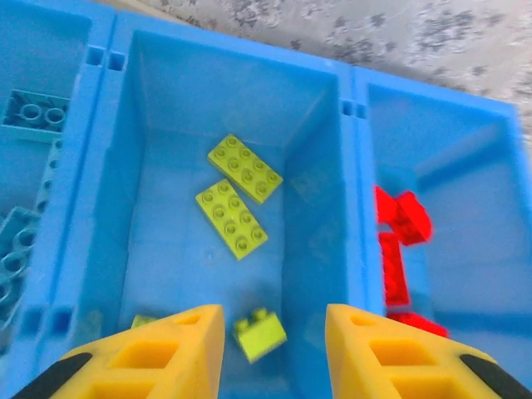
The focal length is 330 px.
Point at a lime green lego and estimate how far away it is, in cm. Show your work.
Pixel: (231, 157)
Endpoints: (218, 145), (271, 192)
Span in pixels = √((271 - 218)² + (192 - 145)²) = 71 px
Actual span ≈ 6.3 cm
Depth = focal length · actual span / span in pixels = 330 · 6.3 / 71 = 29.3 cm
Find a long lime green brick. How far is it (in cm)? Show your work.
Pixel: (220, 203)
Endpoints: (209, 188), (253, 249)
Span in pixels = √((253 - 209)² + (249 - 188)²) = 75 px
Actual span ≈ 6.4 cm
Depth = focal length · actual span / span in pixels = 330 · 6.4 / 75 = 28.2 cm
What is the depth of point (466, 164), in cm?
29.3
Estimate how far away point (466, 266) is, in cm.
28.1
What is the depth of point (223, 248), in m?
0.27
